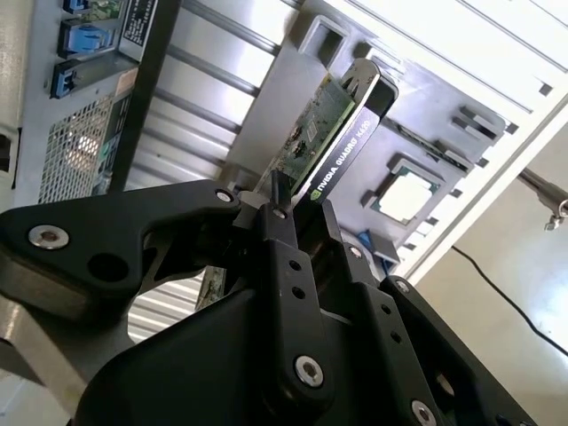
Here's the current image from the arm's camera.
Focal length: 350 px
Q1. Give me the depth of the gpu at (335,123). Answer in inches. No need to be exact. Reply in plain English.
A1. Somewhere near 5 in.

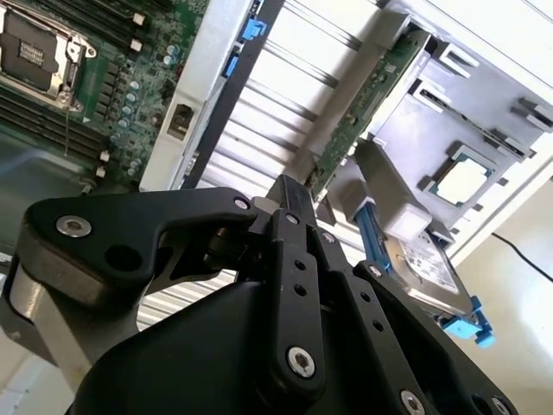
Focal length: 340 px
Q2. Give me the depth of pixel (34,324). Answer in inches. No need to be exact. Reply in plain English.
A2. Somewhere near 3 in.

